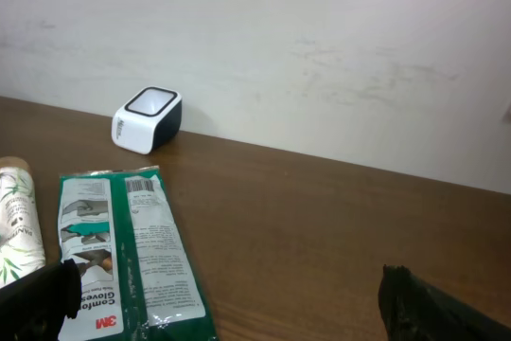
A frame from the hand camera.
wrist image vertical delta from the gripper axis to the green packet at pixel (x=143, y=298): down: 6 inches
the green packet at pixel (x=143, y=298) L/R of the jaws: left
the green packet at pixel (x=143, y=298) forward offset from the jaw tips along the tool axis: 5 inches
